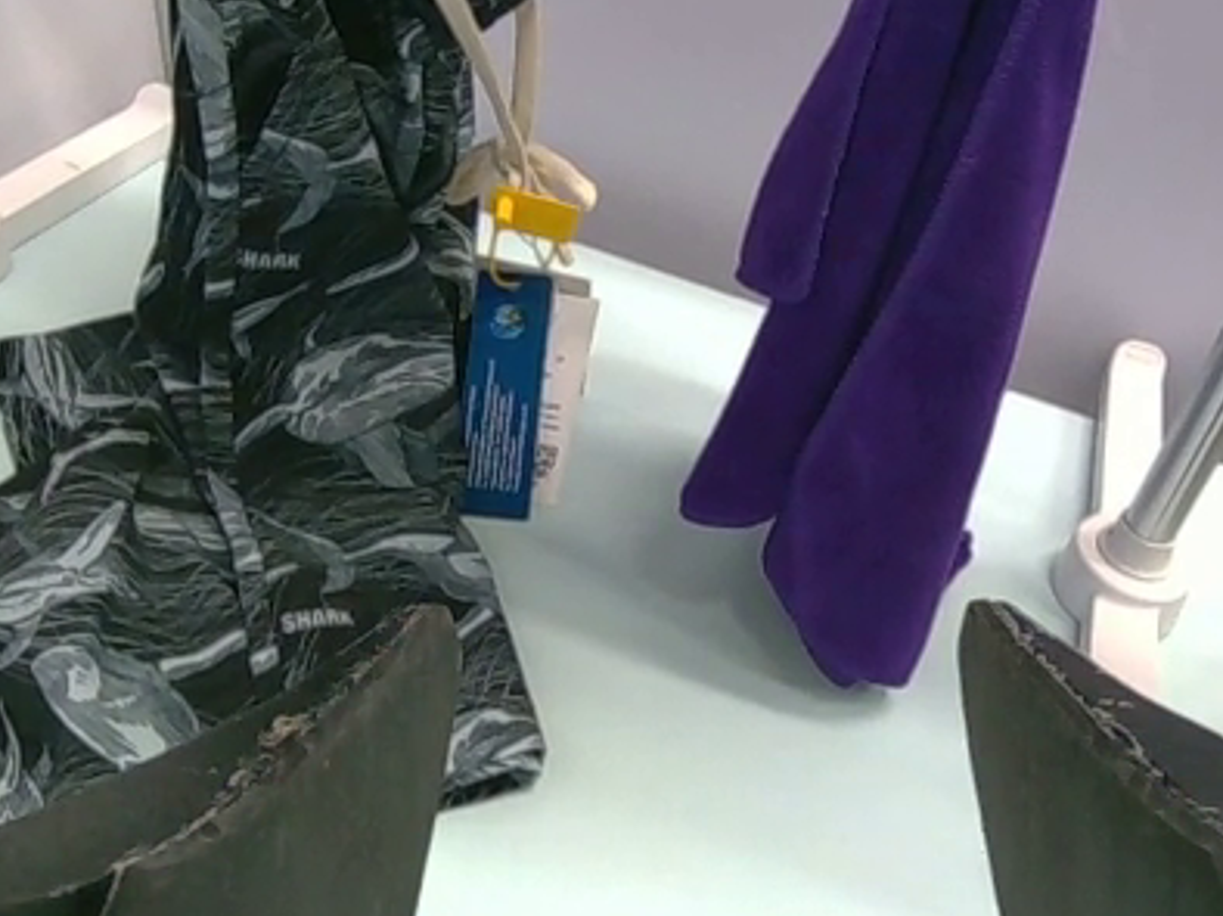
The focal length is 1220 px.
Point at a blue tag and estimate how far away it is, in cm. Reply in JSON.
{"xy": [510, 315], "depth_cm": 55.9}
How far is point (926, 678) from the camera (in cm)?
51.6
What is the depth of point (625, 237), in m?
0.762
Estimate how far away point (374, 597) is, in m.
0.472
